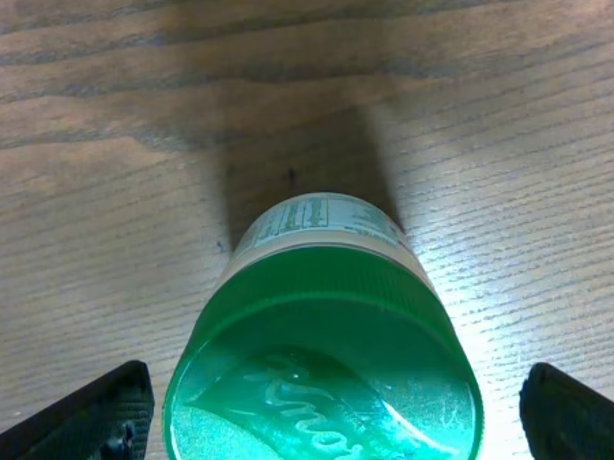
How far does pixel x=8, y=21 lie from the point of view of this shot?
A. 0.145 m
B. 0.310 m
A. 0.145 m
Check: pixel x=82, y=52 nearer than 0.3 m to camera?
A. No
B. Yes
B. Yes
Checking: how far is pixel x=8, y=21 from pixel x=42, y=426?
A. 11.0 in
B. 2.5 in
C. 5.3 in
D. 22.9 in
C. 5.3 in
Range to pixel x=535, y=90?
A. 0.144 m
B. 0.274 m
A. 0.144 m
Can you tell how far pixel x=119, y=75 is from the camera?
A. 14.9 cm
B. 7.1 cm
A. 14.9 cm
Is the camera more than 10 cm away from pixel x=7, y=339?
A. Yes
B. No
A. Yes
